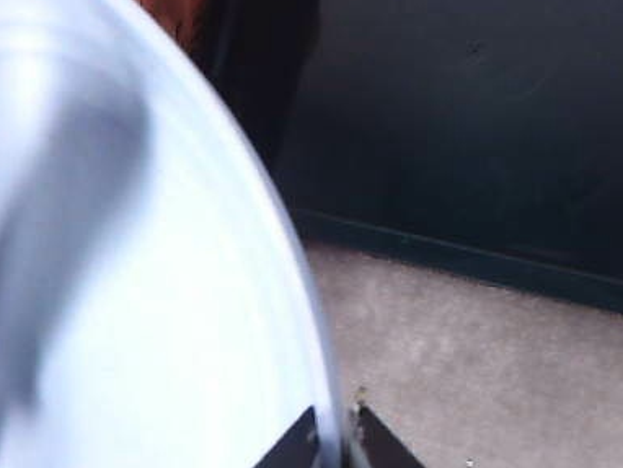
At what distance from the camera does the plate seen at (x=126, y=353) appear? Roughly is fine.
It's roughly 6in from the lens.

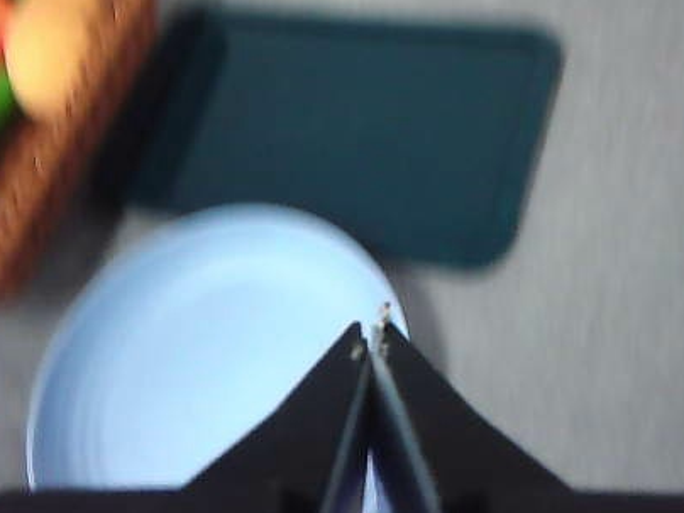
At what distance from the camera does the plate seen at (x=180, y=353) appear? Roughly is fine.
It's roughly 17in from the lens.

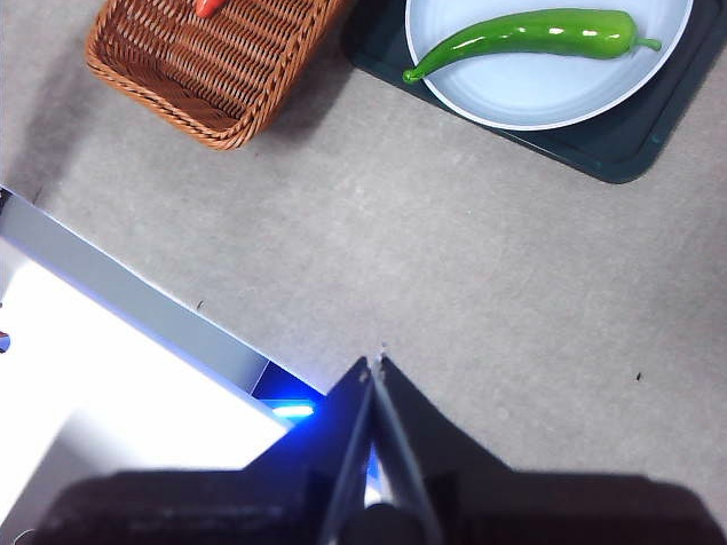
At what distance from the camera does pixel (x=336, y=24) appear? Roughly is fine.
It's roughly 18in from the lens.

